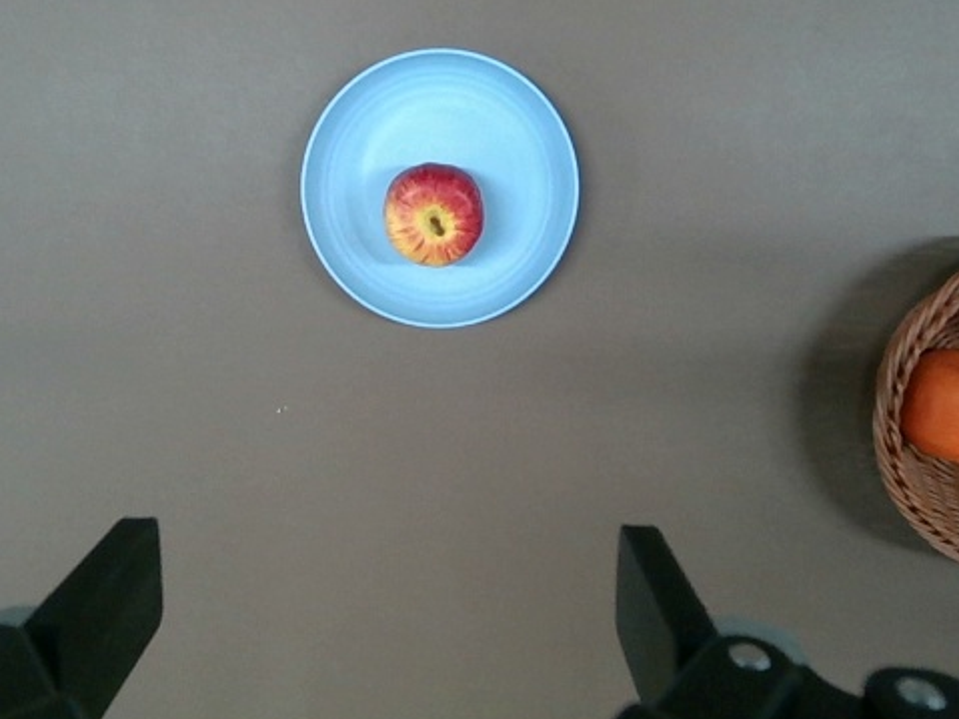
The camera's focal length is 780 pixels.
the blue plate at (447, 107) position wrt fingertips: Right by 1.6 cm; up by 15.0 cm; forward by 41.5 cm
wrist frame vert delta from the gripper's centerline to the apple: Up by 7.1 cm
distance camera to the apple: 51.8 cm
